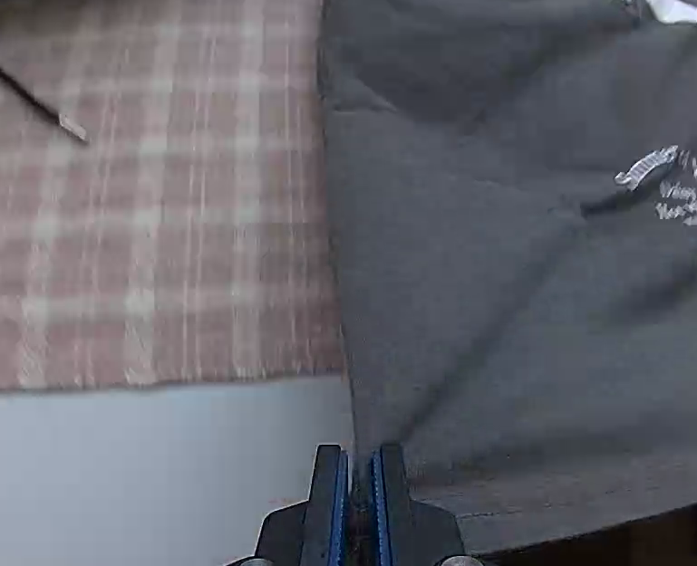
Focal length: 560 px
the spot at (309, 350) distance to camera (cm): 21.8
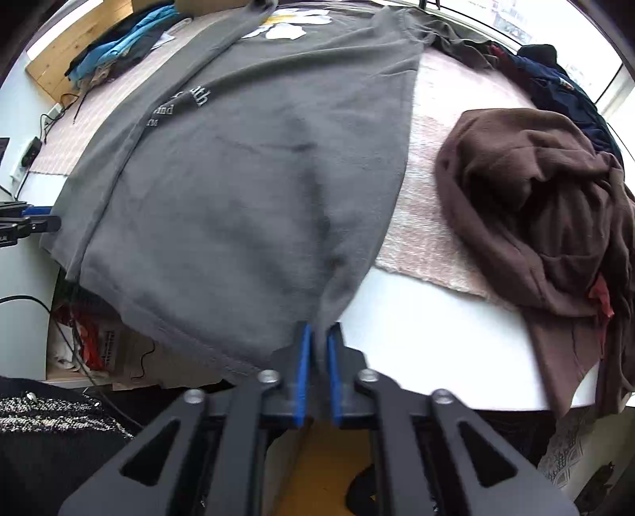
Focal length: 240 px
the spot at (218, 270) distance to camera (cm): 13.8
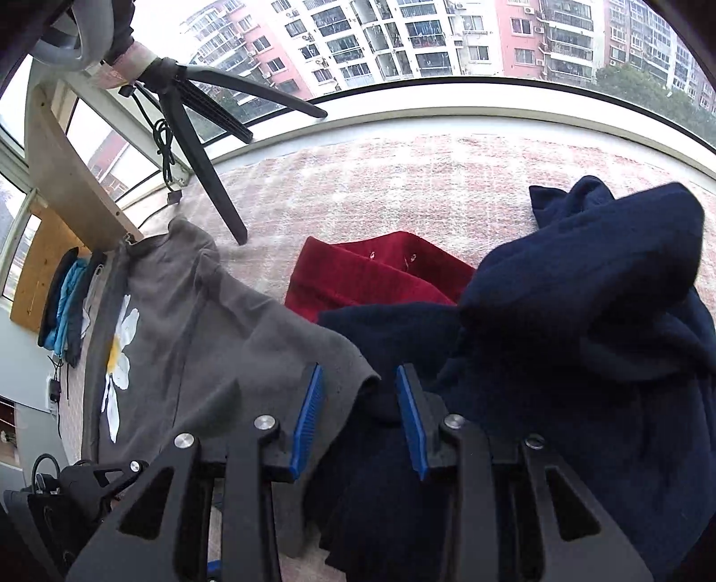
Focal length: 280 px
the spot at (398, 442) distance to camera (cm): 10.7
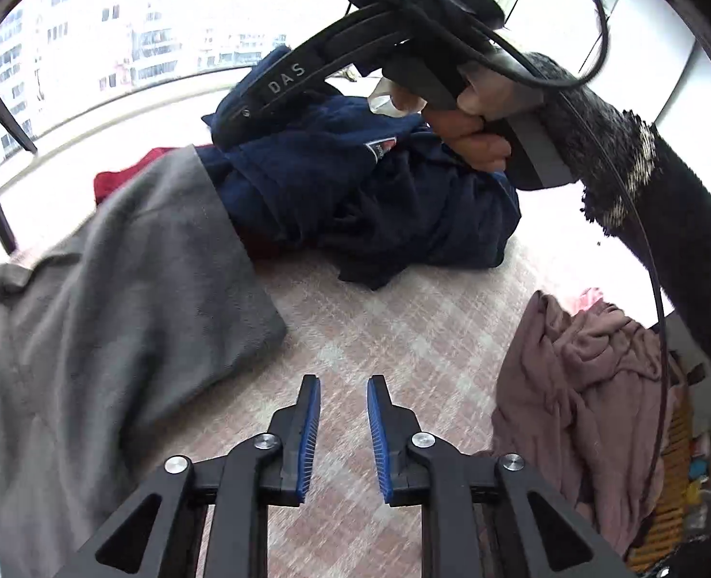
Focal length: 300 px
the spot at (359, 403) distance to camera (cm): 15.7
